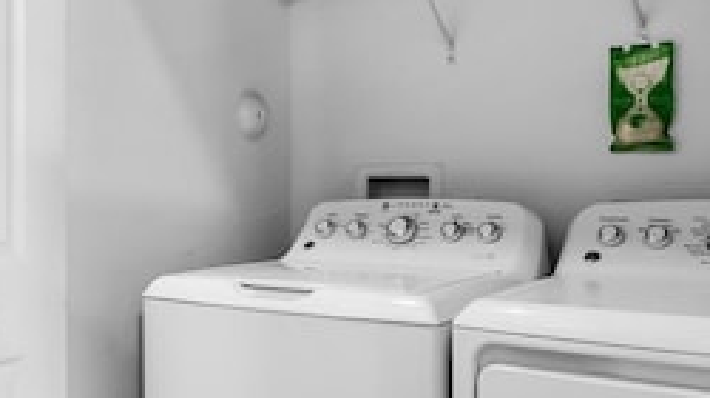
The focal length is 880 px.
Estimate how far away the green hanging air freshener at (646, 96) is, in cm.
193.6
